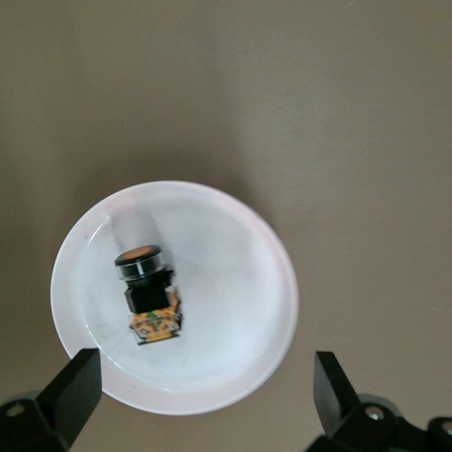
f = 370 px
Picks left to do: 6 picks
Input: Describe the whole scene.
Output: A round, whitish dish sits on a plain brownish-grey surface, holding a small black and orange electrical component. Two dark gripper fingers reach in from the bottom corners of the view.
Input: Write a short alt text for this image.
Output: A black and orange push-button switch lies in a round white dish between two gripper fingers.
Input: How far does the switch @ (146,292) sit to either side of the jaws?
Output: Left by 5.0 cm
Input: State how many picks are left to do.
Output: 6 picks
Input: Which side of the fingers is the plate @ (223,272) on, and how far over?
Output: Right by 0.3 cm
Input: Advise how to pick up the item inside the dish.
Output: Grip its black middle gently from the sides.
